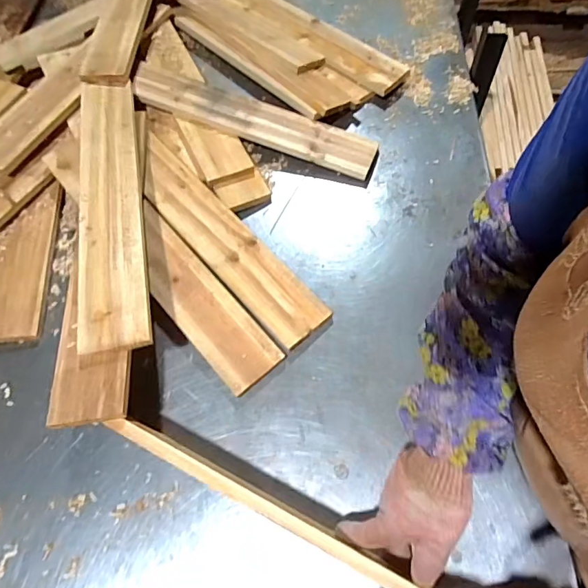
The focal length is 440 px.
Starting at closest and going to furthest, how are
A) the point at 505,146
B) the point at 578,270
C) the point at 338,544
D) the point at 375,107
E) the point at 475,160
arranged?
the point at 578,270
the point at 338,544
the point at 475,160
the point at 375,107
the point at 505,146

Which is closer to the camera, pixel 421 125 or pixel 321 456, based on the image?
pixel 321 456

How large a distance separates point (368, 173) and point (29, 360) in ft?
1.84

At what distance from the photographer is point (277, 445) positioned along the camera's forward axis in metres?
0.56

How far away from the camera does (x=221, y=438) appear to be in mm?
568

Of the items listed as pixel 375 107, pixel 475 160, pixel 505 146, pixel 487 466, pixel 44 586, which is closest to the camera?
pixel 487 466

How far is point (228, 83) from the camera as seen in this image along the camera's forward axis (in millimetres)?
826

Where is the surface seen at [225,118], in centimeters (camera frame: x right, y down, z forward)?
(-11.3, -29.8, 73.2)

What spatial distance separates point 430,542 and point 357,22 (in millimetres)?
918

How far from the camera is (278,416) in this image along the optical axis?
0.57 m

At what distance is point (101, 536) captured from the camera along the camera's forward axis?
1.751 ft

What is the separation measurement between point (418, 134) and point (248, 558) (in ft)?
2.18

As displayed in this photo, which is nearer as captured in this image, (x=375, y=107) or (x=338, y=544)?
(x=338, y=544)

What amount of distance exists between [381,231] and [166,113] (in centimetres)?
41.8

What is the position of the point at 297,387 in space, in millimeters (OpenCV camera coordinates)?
(7, 119, 587)

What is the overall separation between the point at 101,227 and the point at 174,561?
408mm

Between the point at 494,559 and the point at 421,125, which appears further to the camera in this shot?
the point at 421,125

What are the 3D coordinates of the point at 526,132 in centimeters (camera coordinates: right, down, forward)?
(51.2, -35.6, 91.0)

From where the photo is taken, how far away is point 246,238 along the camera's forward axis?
25.81 inches

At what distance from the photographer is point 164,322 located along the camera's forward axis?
628 mm

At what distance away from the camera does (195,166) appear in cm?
71.7

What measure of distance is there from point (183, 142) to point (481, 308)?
0.57 meters

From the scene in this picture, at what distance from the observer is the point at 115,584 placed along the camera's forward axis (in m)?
0.51
